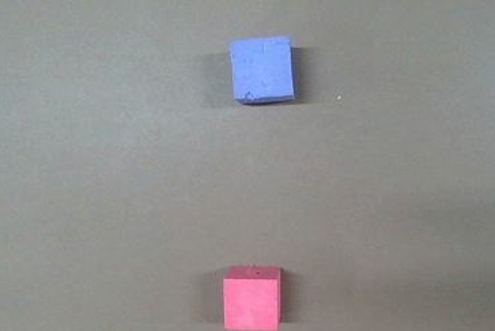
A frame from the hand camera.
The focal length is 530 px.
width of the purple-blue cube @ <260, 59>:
2.3 in
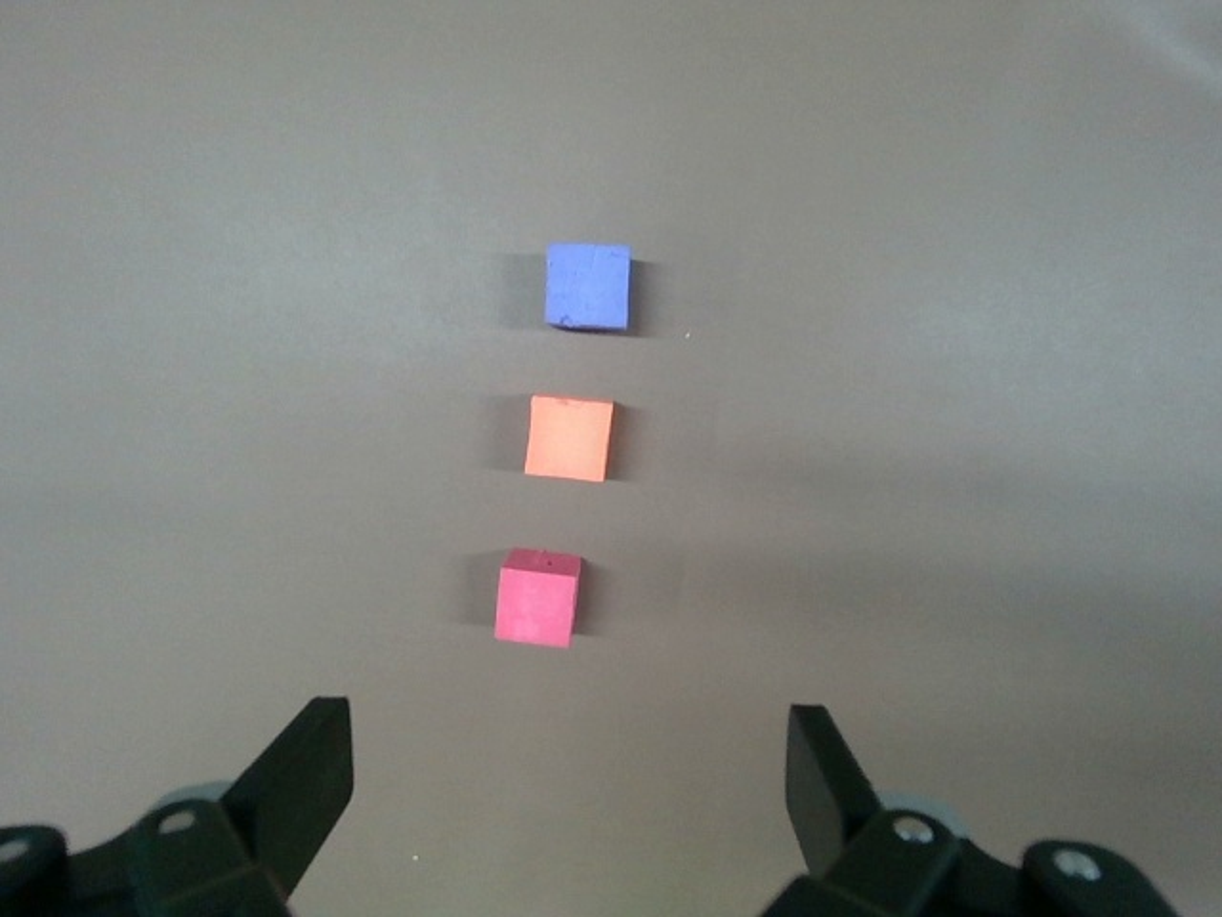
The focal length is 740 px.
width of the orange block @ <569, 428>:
2.3 in
